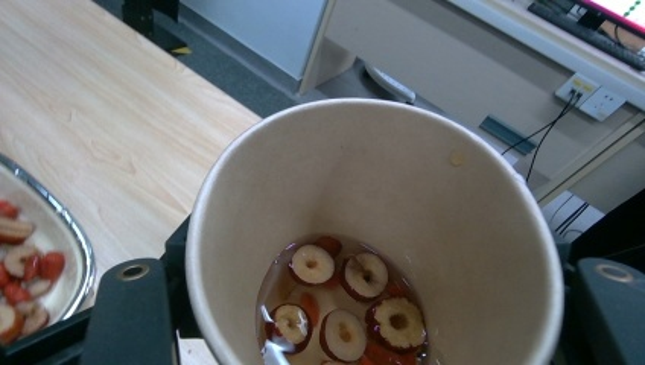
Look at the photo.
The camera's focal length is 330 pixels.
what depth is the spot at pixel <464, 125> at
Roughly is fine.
1350 mm

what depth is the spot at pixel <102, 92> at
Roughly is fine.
401 mm

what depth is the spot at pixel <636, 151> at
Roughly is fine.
1092 mm

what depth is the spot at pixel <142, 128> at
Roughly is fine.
383 mm

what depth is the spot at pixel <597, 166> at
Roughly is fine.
1170 mm

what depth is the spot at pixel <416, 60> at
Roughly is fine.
1323 mm

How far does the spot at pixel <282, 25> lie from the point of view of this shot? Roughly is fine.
1528 mm

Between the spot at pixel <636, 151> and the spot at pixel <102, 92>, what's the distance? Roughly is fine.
1485 mm

